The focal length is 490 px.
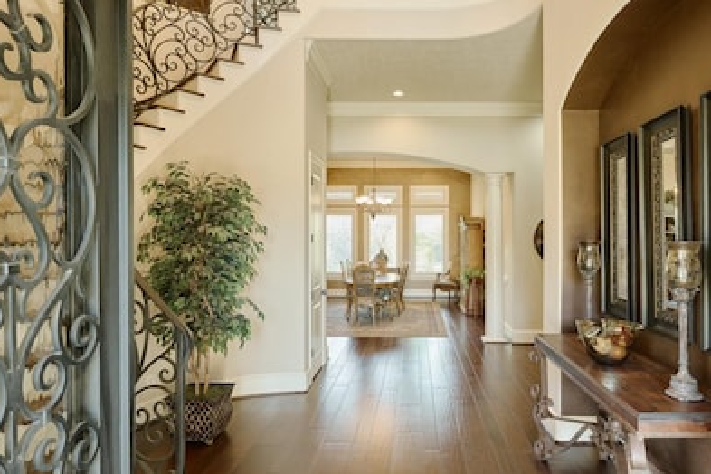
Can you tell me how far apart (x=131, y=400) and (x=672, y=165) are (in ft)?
8.33

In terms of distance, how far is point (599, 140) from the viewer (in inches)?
125

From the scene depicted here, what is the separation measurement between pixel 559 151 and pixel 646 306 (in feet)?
4.00

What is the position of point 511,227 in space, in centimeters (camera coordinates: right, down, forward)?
(221, -14, 662)

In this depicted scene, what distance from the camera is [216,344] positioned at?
12.6 feet

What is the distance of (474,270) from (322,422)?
5.95 meters

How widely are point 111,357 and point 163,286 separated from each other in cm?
271

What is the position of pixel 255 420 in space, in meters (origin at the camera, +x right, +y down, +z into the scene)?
(-0.78, 1.49, 4.07)

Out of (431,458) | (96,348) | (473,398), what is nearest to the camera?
(96,348)

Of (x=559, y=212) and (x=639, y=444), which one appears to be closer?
(x=639, y=444)

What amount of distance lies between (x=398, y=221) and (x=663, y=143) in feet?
32.2

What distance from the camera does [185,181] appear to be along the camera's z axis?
404 cm

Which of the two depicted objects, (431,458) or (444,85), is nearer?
(431,458)

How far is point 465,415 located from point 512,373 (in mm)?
1429

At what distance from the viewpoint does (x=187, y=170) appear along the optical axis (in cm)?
479

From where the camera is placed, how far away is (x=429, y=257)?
12.1 metres

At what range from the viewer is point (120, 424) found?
1341 mm

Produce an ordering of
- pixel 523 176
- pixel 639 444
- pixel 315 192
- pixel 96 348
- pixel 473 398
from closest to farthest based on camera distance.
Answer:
pixel 96 348 → pixel 639 444 → pixel 473 398 → pixel 315 192 → pixel 523 176

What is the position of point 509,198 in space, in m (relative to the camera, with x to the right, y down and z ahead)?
(2.20, -0.55, 6.70)

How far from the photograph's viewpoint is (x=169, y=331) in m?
3.65

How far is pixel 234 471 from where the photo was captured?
3.19 metres

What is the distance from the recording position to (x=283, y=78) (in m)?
4.85

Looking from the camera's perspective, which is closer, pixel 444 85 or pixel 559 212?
pixel 559 212
